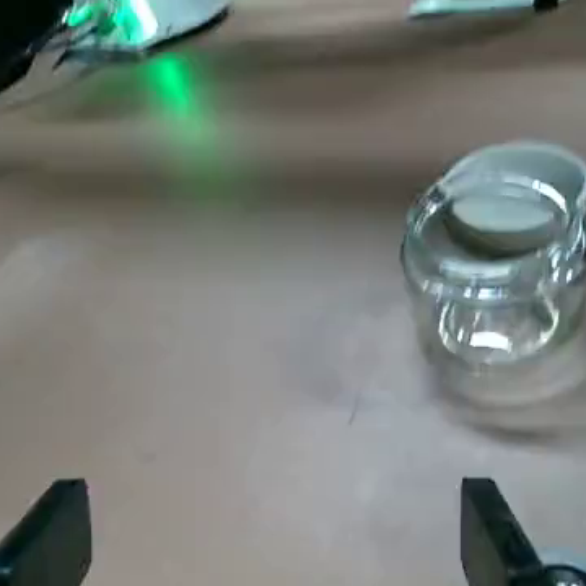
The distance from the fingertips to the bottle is 6.4in.
